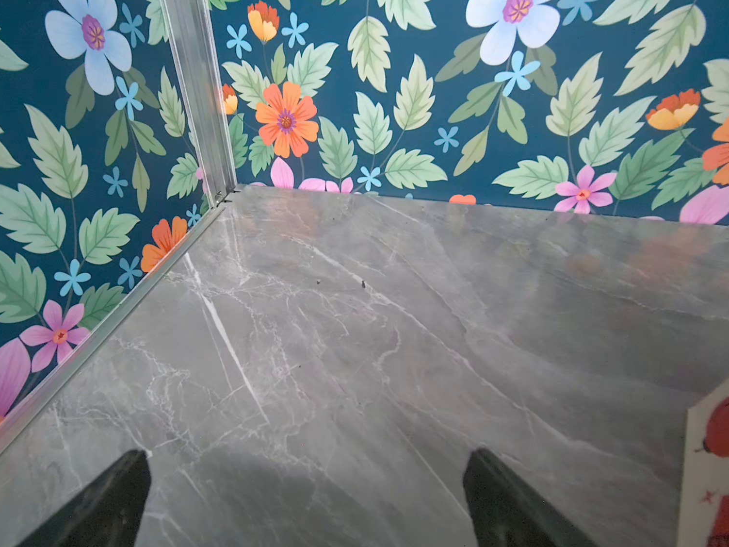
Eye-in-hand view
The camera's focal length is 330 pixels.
Q: Need depth of the surface at (638, 138) from the camera. I need it in mm. Use a full sentence.
A: The surface at (638, 138) lies at roughly 410 mm from the camera.
Q: What depth does the camera see the surface at (526, 191) at in mm? Use a full sentence.
A: Relative to the camera, the surface at (526, 191) sits at a depth of 450 mm.
Q: Compare the depth of the surface at (487, 505) and the surface at (326, 199); which is closer to the camera? Use a full sentence.
A: Between the surface at (487, 505) and the surface at (326, 199), the one more in the foreground is the surface at (487, 505).
Q: Estimate the camera's range to the surface at (521, 189). I need it in mm. Use a full sentence.
A: From the look of it, the surface at (521, 189) is 448 mm from the camera.
Q: In three-dimensional space, how far apart are the surface at (182, 121) and the surface at (638, 138) in mm? Use a full sentence.
A: The surface at (182, 121) and the surface at (638, 138) sit about 526 mm from each other.
Q: How far off is the surface at (381, 204) from whoever took this picture in mm? Use a full sentence.
A: From the viewpoint of this photo, the surface at (381, 204) is 412 mm away.
Q: Along the viewing direction, how far away is the surface at (182, 121) in mm? Use a full sentence.
A: The camera sees the surface at (182, 121) at a depth of 394 mm.
